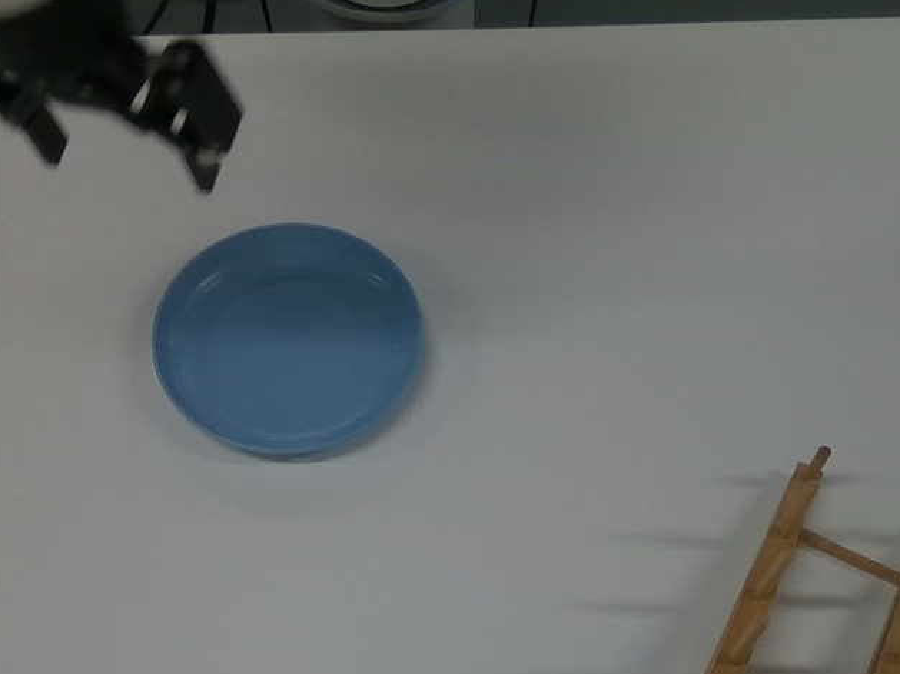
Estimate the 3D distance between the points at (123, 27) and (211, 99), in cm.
5.4
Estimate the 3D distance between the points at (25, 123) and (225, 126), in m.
0.121
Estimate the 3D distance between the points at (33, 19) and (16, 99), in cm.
10.4
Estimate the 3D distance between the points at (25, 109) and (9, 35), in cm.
9.7
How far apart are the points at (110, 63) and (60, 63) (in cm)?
3.2
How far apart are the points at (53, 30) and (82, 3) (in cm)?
1.8
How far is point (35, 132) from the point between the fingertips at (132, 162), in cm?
5.4
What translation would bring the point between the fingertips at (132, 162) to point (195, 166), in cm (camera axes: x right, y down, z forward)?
4.3, 1.1, -3.2
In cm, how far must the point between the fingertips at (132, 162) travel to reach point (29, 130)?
5.7
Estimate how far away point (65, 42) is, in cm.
58.5
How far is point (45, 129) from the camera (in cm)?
71.3
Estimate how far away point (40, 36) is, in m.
0.577
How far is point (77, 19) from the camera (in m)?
0.581
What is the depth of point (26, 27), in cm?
57.0
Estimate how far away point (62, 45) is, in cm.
58.6
